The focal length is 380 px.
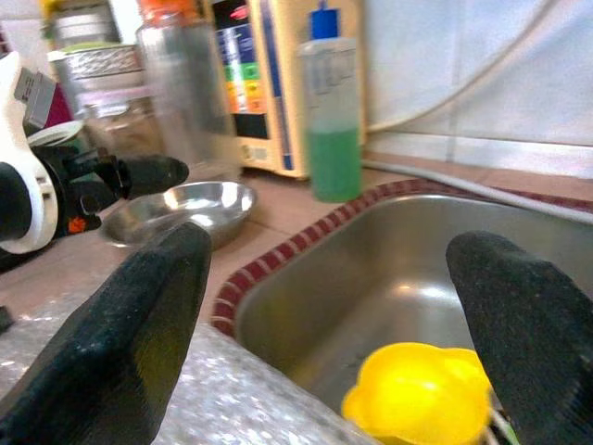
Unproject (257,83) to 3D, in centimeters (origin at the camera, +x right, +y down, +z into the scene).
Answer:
(-4.7, -15.8, 43.9)

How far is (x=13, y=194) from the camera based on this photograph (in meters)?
0.204

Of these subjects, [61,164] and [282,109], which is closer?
[61,164]

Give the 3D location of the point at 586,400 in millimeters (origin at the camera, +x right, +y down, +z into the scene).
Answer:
(44, 28, 56)

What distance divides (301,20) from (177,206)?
25.3cm

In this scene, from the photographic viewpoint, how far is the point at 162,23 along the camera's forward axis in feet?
1.351

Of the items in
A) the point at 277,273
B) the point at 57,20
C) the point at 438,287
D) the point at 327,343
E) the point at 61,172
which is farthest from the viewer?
the point at 57,20

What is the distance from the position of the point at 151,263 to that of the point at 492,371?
76 millimetres

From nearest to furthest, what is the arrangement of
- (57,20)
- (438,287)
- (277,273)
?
(277,273) < (438,287) < (57,20)

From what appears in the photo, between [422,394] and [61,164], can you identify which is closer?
[61,164]

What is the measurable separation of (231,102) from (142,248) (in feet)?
1.438

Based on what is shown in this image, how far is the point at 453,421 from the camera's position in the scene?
31.4 cm

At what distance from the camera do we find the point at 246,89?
17.89 inches

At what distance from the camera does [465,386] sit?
332 mm

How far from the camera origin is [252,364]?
20.2 cm

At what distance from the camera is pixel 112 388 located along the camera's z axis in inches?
2.19

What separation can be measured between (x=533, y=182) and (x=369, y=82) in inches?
10.09

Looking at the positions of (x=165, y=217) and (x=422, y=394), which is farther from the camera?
(x=165, y=217)

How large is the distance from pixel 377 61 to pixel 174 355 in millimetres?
526

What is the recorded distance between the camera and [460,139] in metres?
0.486

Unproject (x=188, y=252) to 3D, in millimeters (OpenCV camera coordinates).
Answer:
(-24, 8, 82)

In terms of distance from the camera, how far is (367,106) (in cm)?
55.5

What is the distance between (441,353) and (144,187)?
0.989ft
